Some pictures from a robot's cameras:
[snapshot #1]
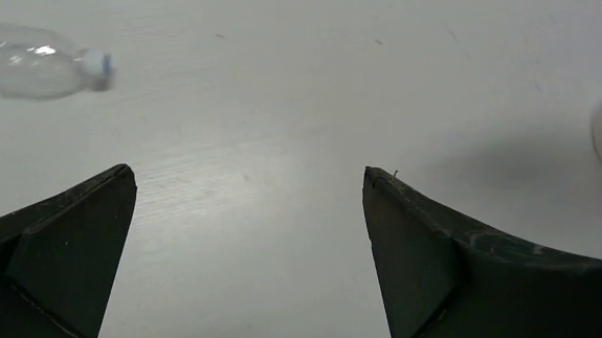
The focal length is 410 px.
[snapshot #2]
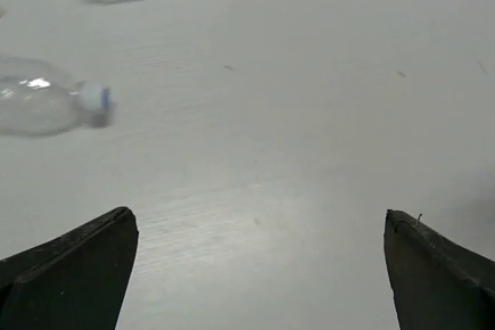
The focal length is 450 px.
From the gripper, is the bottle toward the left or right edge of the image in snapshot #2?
Left
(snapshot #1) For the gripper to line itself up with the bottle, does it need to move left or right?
Left
